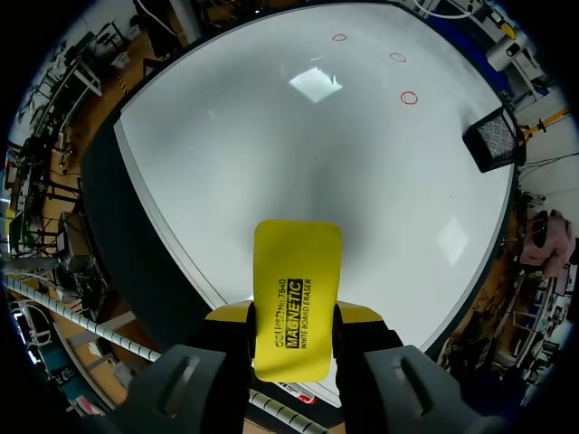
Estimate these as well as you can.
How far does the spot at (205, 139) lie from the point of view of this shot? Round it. 7 inches.
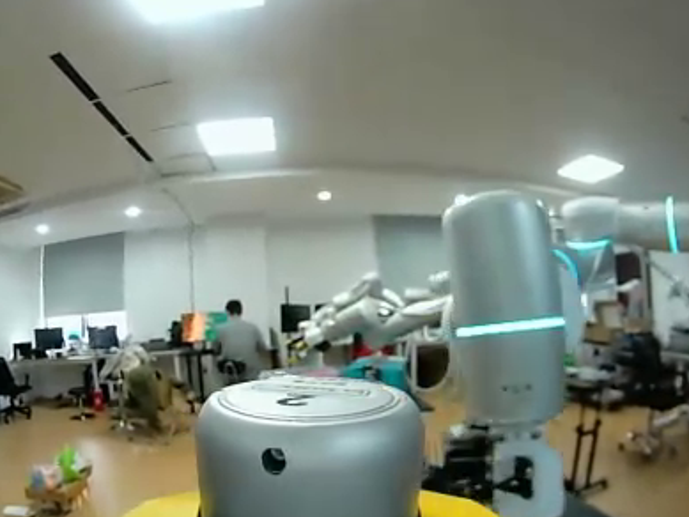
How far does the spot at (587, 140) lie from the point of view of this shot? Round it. 114 inches.
